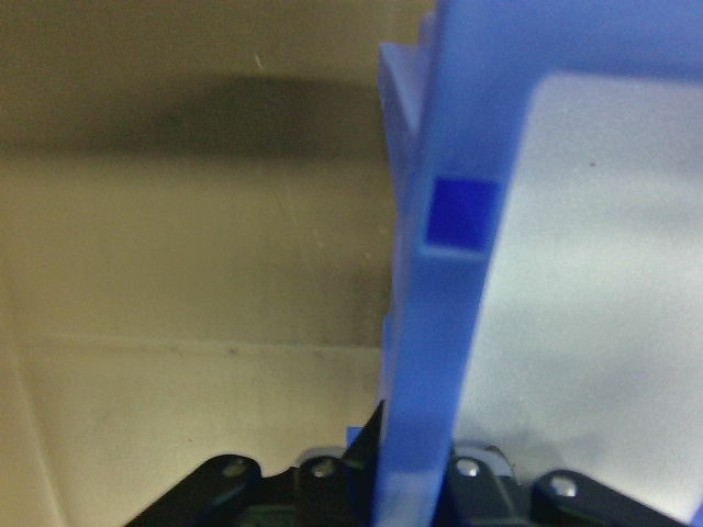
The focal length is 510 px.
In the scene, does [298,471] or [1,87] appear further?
[1,87]

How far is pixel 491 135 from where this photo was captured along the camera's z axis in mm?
85

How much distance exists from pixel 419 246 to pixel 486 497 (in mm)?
53

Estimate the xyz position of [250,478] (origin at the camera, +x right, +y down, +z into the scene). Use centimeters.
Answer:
(-2.2, 4.5, 10.7)

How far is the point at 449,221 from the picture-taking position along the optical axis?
8.8 centimetres

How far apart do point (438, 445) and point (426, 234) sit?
4.5 centimetres

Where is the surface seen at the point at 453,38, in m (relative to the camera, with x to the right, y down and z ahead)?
(0.015, -0.035, 0.079)

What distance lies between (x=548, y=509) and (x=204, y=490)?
6.9 cm

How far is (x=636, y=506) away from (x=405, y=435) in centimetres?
4.6

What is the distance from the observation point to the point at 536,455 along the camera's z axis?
144 millimetres

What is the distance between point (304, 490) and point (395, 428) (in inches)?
0.89

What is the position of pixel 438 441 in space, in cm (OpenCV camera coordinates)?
(1.7, 3.6, 10.3)

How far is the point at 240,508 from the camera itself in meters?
0.103

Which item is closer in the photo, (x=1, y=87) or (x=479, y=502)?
(x=479, y=502)

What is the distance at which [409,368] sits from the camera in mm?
97

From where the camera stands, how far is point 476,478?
0.352ft

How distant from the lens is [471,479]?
0.349 feet

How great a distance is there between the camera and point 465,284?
91mm

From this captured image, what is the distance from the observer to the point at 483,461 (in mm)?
114
